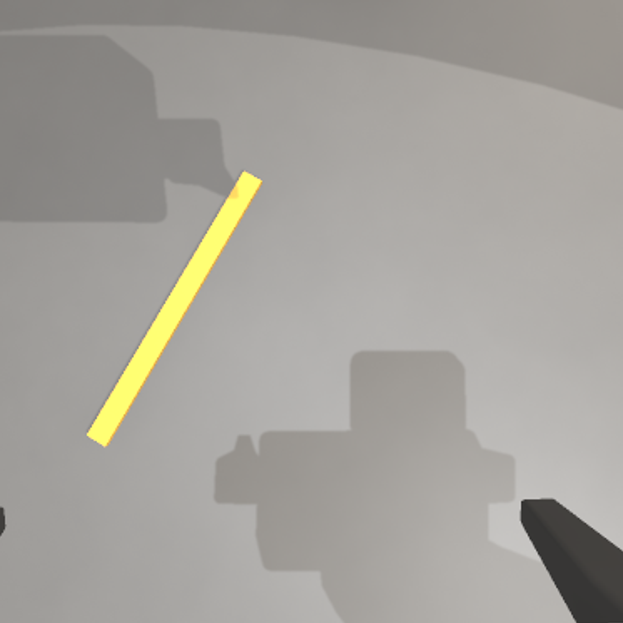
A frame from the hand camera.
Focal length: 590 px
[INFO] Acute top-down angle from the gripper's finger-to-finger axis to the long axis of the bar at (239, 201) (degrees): 60
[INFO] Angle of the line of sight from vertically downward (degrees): 8
